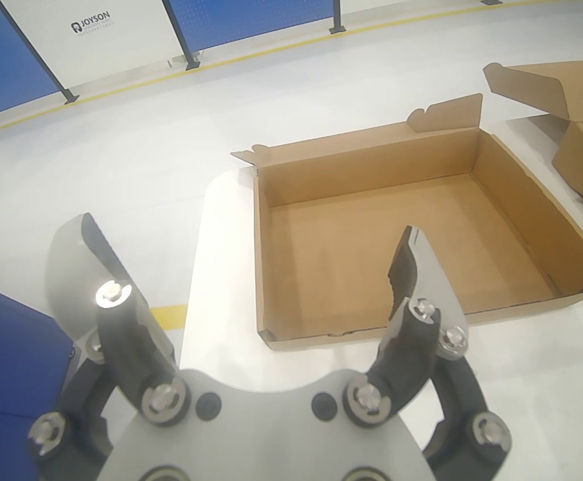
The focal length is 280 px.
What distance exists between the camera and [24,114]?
9.059ft

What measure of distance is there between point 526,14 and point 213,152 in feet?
10.091

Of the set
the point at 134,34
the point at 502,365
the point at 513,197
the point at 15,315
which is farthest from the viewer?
the point at 134,34

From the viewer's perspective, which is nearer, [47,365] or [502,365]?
[502,365]

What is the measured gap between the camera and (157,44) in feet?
7.967

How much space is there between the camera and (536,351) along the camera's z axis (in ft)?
0.895

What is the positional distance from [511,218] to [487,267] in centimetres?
8.0

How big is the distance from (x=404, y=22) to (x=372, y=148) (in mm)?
3031

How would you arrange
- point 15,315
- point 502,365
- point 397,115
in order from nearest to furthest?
1. point 502,365
2. point 15,315
3. point 397,115

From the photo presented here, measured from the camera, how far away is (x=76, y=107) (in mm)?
2585

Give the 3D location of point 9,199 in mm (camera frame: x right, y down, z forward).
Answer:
(-2179, -302, 1837)

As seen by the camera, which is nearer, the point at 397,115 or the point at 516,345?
the point at 516,345

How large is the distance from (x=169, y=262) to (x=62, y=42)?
276.6 centimetres

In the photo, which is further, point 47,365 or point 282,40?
point 282,40

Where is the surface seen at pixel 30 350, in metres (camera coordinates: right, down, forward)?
(-0.922, 0.396, 0.883)

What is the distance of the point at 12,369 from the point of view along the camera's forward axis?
81.6 cm

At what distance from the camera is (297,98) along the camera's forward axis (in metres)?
1.947

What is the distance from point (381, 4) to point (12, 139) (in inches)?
158.68

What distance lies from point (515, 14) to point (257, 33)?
2.397m

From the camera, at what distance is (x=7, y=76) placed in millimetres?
2346

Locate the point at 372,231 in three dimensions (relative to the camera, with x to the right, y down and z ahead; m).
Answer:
(0.107, -0.013, 0.373)

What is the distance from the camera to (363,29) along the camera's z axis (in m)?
2.499

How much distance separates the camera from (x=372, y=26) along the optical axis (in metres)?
2.502
